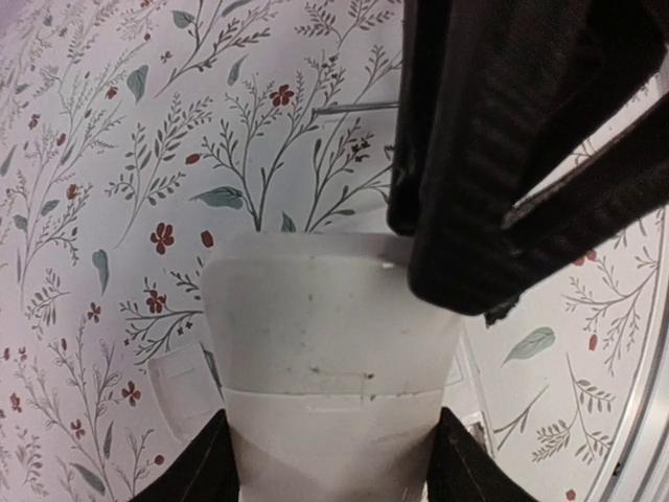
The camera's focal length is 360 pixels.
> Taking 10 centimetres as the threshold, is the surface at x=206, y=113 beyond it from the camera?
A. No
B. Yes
B. Yes
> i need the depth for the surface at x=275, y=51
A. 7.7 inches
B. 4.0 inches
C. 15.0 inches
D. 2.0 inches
A. 7.7 inches
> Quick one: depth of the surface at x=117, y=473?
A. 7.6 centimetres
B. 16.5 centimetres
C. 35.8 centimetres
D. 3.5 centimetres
B. 16.5 centimetres
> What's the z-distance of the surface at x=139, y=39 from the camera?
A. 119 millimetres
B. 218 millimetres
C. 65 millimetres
B. 218 millimetres
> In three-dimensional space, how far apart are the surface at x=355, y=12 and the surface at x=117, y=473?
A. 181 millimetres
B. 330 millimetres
B. 330 millimetres
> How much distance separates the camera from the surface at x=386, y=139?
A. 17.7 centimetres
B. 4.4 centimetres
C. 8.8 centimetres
A. 17.7 centimetres
